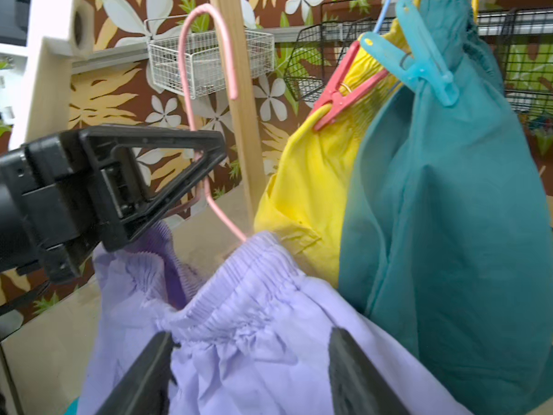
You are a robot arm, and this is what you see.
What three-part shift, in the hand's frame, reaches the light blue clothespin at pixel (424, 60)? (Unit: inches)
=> 3.4 in to the right, 2.5 in up and 3.9 in forward
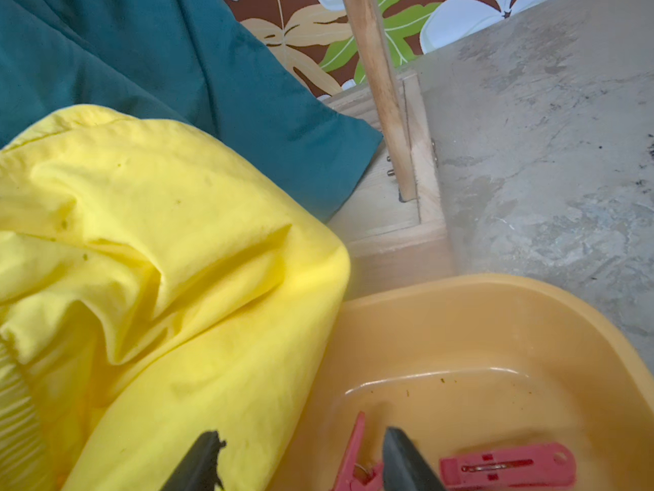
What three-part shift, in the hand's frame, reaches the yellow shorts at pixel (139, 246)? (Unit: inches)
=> 2.5 in to the left, 1.2 in up and 2.4 in forward
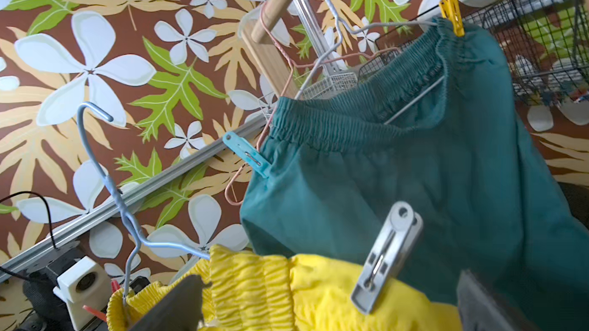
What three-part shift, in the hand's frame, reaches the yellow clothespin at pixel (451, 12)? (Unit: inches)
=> 6.2 in to the right, 1.8 in up and 13.1 in forward
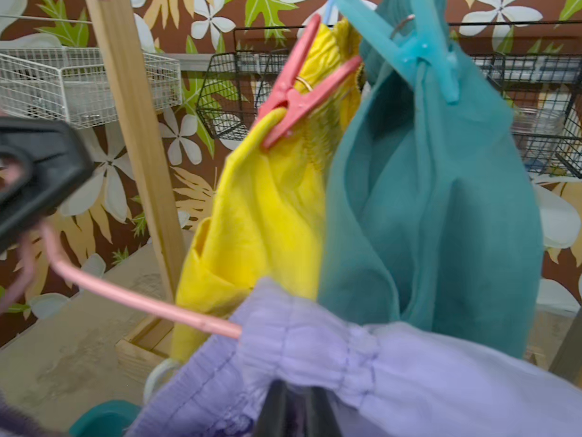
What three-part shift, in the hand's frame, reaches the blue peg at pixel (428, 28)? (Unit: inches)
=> 1.8 in to the right, 3.7 in up and 2.4 in forward
